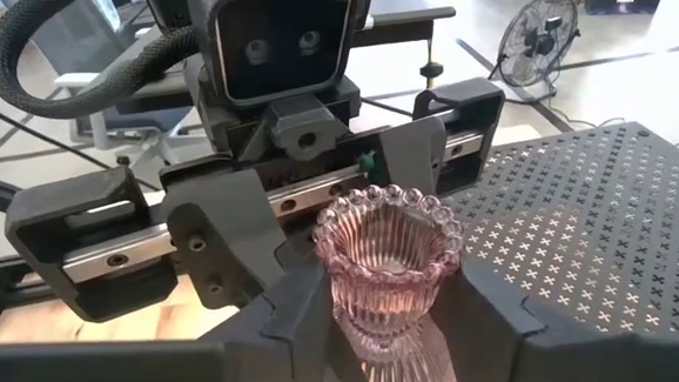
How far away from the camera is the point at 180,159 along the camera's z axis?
2.261 meters

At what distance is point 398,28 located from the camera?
2.354ft

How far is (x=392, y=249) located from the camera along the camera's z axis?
0.103m

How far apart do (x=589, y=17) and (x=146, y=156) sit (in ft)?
12.470

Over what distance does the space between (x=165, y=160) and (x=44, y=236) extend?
7.022 feet

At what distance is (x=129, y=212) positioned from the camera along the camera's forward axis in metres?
0.133

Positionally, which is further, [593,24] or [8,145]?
[593,24]

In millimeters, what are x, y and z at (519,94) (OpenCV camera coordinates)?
(1168, -624, 2436)

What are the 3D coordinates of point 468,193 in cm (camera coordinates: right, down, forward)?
(10.9, 0.2, 31.9)

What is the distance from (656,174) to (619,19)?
12.840 feet

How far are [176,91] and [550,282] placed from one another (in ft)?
2.489

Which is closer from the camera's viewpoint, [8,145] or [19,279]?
[19,279]

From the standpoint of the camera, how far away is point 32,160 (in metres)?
2.535

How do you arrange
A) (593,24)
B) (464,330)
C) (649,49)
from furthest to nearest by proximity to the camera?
(593,24) → (649,49) → (464,330)

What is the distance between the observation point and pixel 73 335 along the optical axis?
0.417 m

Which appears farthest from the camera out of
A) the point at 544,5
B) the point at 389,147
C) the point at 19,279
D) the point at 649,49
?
the point at 649,49

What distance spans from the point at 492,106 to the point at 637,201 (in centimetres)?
21.0

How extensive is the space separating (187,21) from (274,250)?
0.385 ft

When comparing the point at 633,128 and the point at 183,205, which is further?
the point at 633,128

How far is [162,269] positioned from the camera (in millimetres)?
152

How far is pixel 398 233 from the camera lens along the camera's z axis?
0.101 meters

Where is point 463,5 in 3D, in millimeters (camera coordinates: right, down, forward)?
(1257, -1881, 3835)

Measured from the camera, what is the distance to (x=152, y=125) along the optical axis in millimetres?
1838
